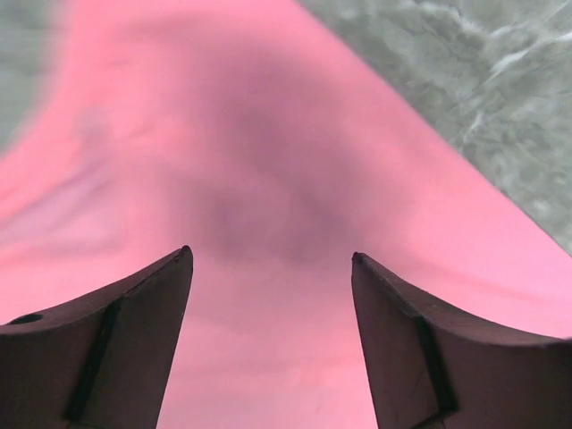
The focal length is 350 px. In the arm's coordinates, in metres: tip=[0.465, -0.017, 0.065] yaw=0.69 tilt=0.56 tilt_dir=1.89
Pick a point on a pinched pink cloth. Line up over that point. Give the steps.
Pinched pink cloth: pixel (217, 127)
Where the gripper would land: (255, 218)
Gap right in the image: about -0.018 m
Gap up in the image: about 0.050 m
Image right, in the arm's axes = (cos(yaw), sin(yaw)) = (cos(0.69), sin(0.69)) = (0.771, 0.637)
Image up, in the arm's axes = (-sin(yaw), cos(yaw)) = (-0.637, 0.771)
Move = gap right * image right + gap up * image up = -0.018 * (0.771, 0.637) + 0.050 * (-0.637, 0.771) = (-0.046, 0.027) m
Goal = tip + move = (0.465, -0.017) + (-0.046, 0.027) = (0.419, 0.010) m
Distance to move = sqrt((-0.046)^2 + 0.027^2) = 0.053 m
Lined up to begin with (within 0.02 m)? 0.053 >= 0.02, so no
